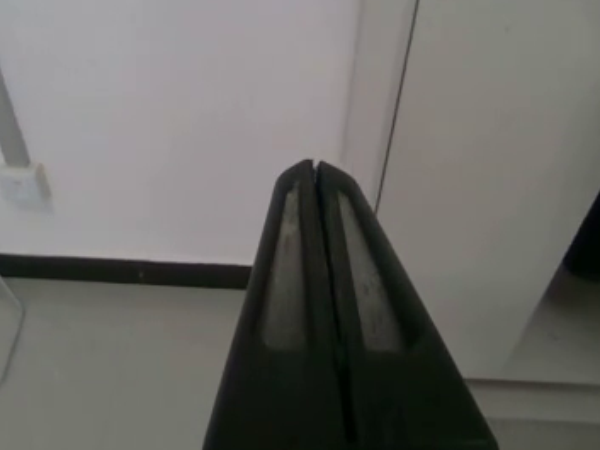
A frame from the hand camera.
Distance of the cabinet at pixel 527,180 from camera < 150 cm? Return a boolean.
True

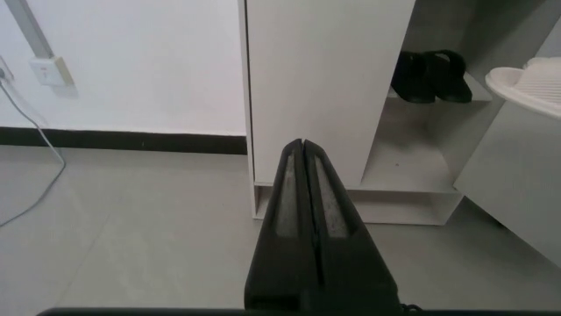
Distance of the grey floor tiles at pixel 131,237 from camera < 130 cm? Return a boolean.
True

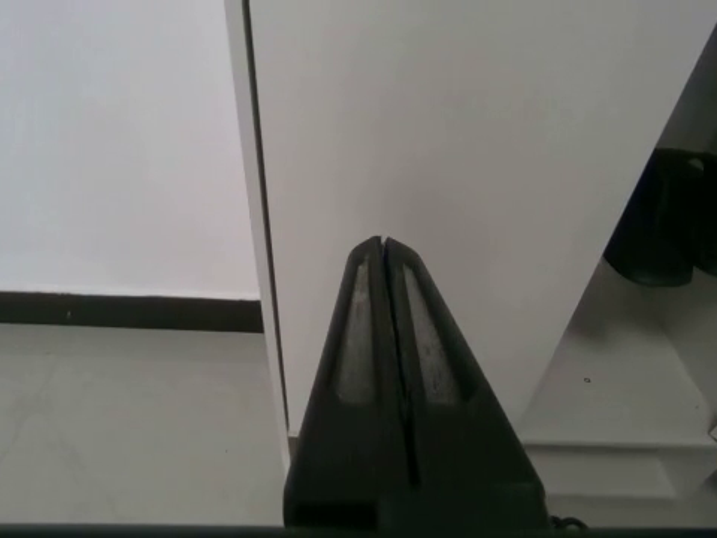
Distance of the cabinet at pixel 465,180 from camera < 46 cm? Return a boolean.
True

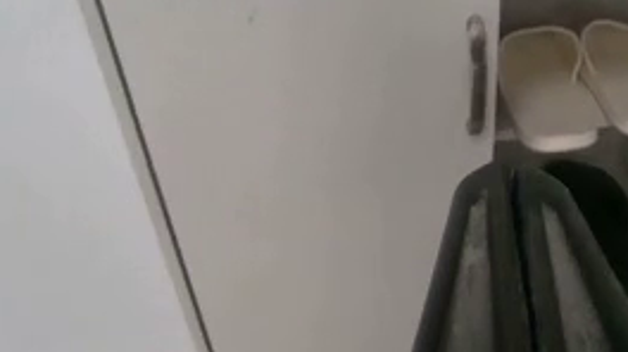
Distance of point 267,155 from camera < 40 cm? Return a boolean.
False

